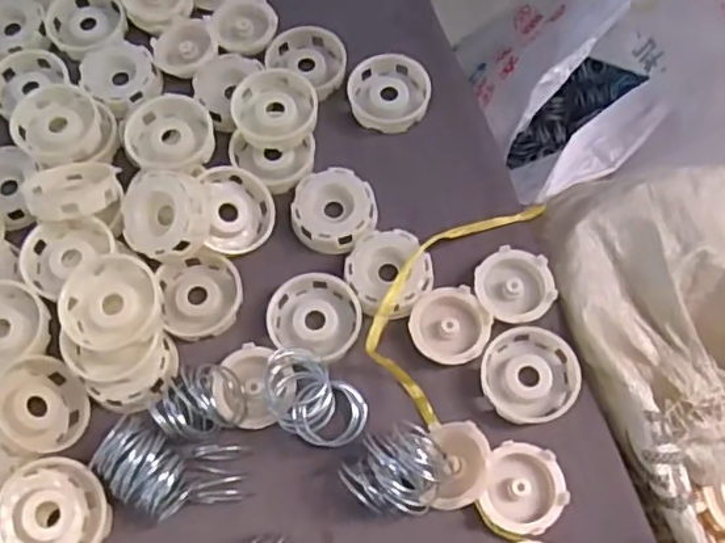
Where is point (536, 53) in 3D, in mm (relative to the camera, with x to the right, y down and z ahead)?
(152, -192, 649)

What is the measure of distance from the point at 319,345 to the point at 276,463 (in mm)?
80

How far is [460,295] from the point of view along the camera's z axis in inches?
19.37

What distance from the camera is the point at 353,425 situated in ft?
1.498

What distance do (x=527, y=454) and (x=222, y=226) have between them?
0.252 m

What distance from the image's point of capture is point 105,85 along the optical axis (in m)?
0.571

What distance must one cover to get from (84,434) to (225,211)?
0.172 meters

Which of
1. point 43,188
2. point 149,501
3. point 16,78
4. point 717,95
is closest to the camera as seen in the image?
point 149,501

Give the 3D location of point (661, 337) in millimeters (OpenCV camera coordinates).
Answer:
(203, 45, 504)

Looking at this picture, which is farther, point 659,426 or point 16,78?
point 16,78

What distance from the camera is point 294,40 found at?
584 mm

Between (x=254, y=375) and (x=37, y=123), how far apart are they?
25.2 cm

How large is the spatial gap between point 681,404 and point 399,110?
284 millimetres

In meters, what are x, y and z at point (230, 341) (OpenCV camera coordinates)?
(-0.089, 0.047, 0.498)

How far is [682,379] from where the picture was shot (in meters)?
0.497

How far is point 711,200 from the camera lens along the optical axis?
1.756 ft

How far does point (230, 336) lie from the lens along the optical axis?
49.8cm

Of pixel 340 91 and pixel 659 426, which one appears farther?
pixel 340 91

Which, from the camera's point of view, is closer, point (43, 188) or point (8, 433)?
point (8, 433)

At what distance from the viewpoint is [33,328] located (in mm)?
477

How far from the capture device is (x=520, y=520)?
444 mm

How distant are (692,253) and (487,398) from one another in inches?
6.73

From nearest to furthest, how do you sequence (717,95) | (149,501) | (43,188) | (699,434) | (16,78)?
1. (149,501)
2. (699,434)
3. (43,188)
4. (16,78)
5. (717,95)
